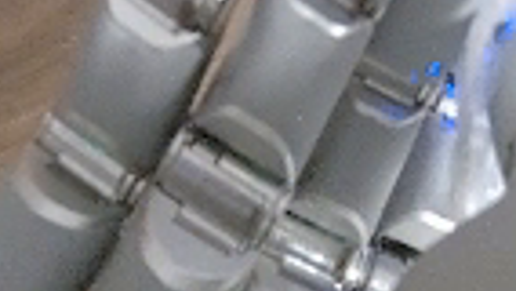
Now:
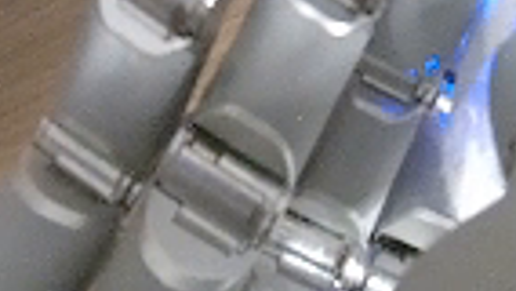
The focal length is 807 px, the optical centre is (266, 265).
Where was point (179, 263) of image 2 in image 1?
moved
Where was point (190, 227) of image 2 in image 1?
moved
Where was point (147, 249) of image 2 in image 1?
moved
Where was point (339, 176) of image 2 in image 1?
moved
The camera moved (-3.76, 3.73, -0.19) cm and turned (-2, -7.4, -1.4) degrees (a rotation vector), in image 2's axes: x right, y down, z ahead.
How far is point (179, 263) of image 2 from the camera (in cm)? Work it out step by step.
In image 1: it moved, so can't triangulate
Estimated depth ≈ 9.9 cm
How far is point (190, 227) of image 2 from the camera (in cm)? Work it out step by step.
In image 1: it moved, so can't triangulate
Estimated depth ≈ 9.9 cm
